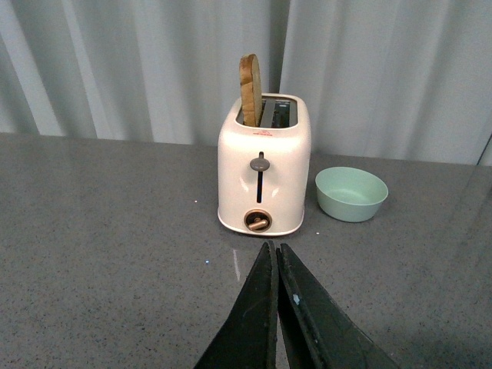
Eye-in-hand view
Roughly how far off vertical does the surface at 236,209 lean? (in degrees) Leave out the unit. 0
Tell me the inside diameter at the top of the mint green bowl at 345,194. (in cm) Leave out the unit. 12
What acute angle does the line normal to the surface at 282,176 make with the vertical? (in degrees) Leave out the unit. 90
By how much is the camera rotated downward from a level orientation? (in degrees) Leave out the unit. 31
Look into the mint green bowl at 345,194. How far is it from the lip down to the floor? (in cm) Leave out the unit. 4
